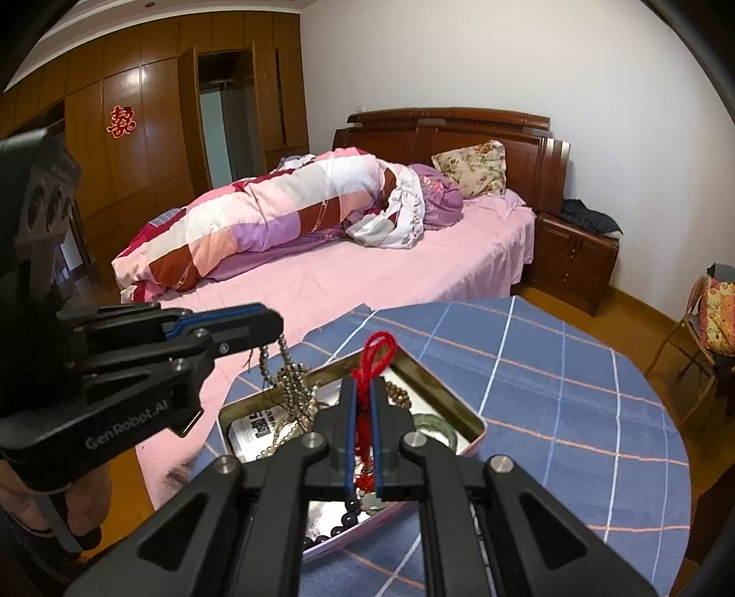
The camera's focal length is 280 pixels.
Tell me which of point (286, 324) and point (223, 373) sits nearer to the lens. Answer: Point (223, 373) is closest.
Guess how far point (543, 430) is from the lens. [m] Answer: About 0.230 m from the camera.
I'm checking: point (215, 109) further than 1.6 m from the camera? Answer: Yes
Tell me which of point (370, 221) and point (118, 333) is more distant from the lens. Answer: My answer is point (370, 221).
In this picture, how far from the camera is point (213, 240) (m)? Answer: Its depth is about 0.784 m.
